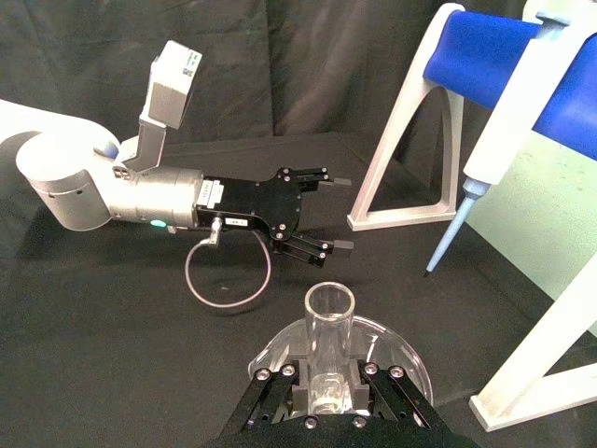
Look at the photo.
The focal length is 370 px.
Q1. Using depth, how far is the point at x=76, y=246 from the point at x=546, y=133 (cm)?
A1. 51.1

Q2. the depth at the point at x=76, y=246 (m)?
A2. 0.462

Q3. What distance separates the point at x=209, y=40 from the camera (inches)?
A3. 25.5

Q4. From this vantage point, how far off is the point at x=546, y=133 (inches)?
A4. 10.5

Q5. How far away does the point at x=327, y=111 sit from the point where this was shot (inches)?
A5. 30.5

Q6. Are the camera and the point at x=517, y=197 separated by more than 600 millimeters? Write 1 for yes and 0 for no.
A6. 1

